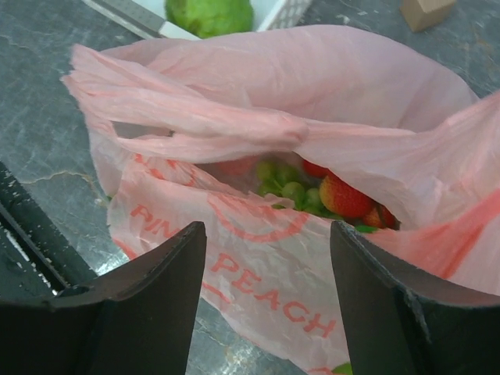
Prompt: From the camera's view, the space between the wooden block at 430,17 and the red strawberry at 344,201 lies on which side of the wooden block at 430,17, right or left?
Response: Left

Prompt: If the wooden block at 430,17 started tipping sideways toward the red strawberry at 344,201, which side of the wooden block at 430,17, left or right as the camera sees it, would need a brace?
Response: Left

